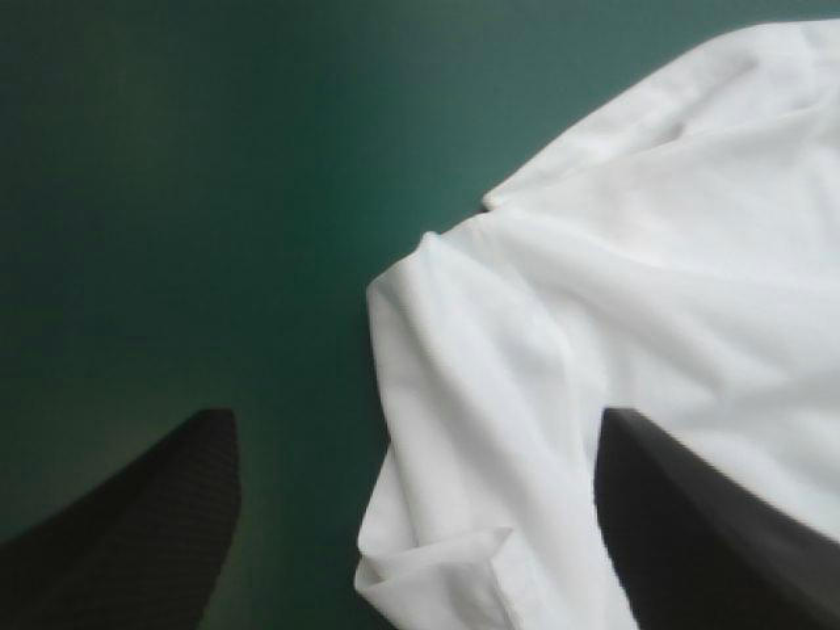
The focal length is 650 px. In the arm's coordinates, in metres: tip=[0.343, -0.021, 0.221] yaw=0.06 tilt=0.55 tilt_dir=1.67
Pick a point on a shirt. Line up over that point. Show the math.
Shirt: at (656, 263)
Spot straight below the gripper: (430, 426)
Offset right in the image ~ 0.097 m
Offset up in the image ~ 0.064 m
Image right, in the arm's axes = (cos(yaw), sin(yaw)) = (cos(0.06), sin(0.06)) = (0.998, 0.060)
Image up, in the arm's axes = (-sin(yaw), cos(yaw)) = (-0.060, 0.998)
Move = offset right * image right + offset up * image up = 0.097 * (0.998, 0.060) + 0.064 * (-0.060, 0.998) = (0.093, 0.070) m
Goal = tip + move = (0.343, -0.021) + (0.093, 0.070) = (0.436, 0.049) m
Distance to move = sqrt(0.093**2 + 0.070**2) = 0.116 m
Lined up to begin with (within 0.02 m)? 0.116 >= 0.02, so no
